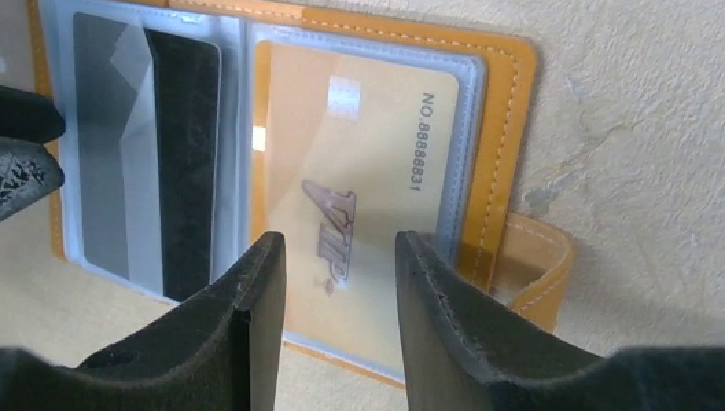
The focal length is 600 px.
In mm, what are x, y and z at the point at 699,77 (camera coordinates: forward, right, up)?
(121, 68, 26)

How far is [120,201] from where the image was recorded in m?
0.19

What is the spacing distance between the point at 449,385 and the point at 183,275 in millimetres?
136

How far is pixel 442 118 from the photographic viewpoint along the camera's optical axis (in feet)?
0.48

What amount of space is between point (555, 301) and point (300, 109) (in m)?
0.08

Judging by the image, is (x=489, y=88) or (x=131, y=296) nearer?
(x=489, y=88)

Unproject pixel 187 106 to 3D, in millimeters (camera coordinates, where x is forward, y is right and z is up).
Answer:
(168, -50, 28)

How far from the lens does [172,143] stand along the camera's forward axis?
0.17 m

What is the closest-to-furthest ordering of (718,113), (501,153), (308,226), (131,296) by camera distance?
(718,113), (501,153), (308,226), (131,296)

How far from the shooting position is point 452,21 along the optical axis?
137mm

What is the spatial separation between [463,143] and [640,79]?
41 mm

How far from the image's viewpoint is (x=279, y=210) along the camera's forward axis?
0.17 metres

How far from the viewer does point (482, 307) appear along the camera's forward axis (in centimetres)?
9.6

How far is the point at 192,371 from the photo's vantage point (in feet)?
0.22

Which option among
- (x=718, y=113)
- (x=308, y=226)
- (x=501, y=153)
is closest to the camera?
(x=718, y=113)

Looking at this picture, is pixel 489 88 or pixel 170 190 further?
pixel 170 190

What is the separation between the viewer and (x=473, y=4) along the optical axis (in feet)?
0.44

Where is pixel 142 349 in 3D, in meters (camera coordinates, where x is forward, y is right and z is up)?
(0.076, -0.028, -0.018)

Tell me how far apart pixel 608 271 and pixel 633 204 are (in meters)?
0.02

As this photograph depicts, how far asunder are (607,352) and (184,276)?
0.411 feet

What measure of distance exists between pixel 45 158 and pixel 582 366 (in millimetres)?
140

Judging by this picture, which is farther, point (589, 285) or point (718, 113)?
point (589, 285)

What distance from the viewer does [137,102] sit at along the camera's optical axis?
174mm
